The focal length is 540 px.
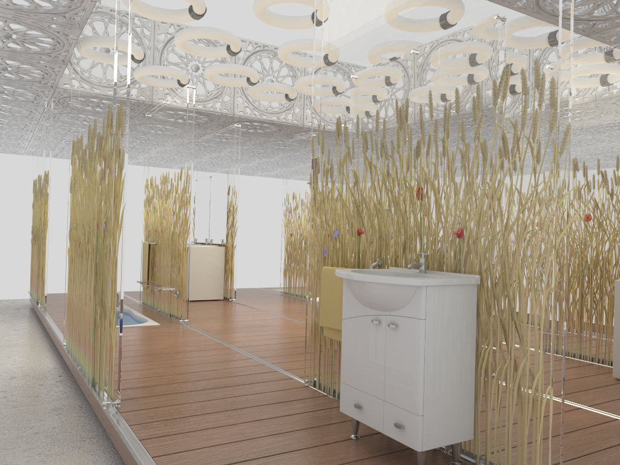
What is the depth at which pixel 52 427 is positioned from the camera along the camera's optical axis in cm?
311

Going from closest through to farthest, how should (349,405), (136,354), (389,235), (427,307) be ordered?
1. (427,307)
2. (349,405)
3. (389,235)
4. (136,354)

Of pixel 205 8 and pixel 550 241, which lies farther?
pixel 205 8

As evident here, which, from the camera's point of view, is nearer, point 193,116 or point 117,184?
point 117,184

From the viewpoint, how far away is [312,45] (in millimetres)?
5744

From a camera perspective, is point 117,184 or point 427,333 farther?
point 117,184

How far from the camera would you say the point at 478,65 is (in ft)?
7.72

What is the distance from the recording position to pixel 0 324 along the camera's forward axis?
643 cm

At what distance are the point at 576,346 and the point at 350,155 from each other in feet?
9.33

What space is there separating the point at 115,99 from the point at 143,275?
426 cm

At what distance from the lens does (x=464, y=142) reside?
2.41 metres

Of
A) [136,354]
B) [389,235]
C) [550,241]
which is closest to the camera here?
[550,241]

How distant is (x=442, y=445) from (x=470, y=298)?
24.5 inches

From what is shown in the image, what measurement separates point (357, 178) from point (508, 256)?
3.72 feet

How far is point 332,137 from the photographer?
3343mm

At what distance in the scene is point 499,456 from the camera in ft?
7.21

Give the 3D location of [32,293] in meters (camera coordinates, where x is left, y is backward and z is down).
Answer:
(3.89, -7.53, 0.85)

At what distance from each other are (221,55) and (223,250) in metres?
3.00

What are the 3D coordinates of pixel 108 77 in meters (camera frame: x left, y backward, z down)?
(1.17, -3.10, -0.89)

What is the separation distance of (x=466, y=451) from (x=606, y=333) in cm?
264

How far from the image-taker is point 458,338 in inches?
89.5

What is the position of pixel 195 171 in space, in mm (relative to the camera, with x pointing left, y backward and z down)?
(1978, -9304, -1054)

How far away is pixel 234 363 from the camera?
13.4 ft
